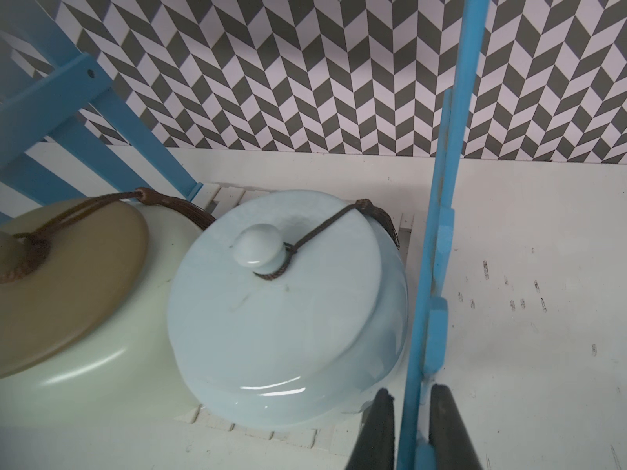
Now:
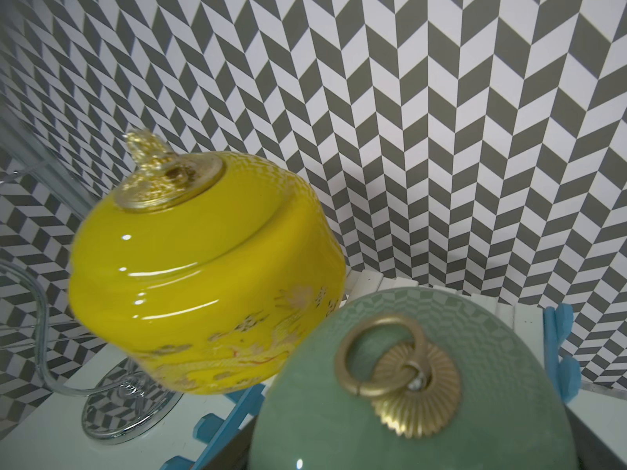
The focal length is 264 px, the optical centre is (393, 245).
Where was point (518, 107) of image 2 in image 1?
out of view
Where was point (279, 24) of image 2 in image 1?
out of view
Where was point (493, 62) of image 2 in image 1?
out of view
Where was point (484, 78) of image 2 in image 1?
out of view
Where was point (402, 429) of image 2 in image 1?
moved
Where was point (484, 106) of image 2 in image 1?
out of view
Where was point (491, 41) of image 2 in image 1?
out of view
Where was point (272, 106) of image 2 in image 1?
out of view
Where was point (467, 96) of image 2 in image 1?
out of view
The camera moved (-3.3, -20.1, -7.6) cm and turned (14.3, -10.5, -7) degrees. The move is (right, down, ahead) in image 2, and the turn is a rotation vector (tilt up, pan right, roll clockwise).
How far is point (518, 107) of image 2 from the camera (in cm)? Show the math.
Match in image 1: out of view, so can't triangulate
Depth: about 20.5 cm
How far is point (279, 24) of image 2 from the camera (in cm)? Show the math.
Match in image 1: out of view, so can't triangulate
Depth: about 21.1 cm
